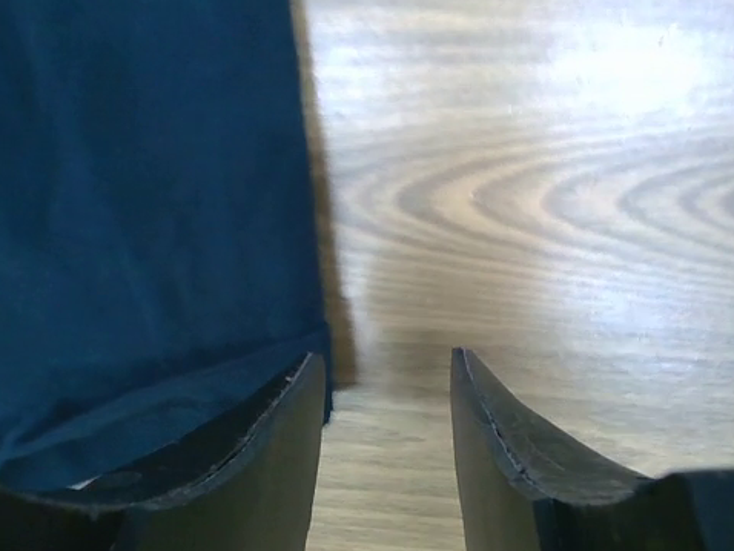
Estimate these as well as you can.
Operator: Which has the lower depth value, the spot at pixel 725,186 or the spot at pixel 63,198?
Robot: The spot at pixel 725,186.
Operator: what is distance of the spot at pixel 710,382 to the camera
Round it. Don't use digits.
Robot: Seven inches.
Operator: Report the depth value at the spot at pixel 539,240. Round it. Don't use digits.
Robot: Seven inches.
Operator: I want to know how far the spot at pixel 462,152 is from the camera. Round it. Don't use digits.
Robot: Seven inches.
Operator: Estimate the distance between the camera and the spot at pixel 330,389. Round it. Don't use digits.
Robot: Seven inches.
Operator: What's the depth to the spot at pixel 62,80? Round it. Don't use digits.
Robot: Seven inches.
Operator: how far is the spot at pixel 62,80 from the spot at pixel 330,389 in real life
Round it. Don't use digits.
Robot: Five inches.
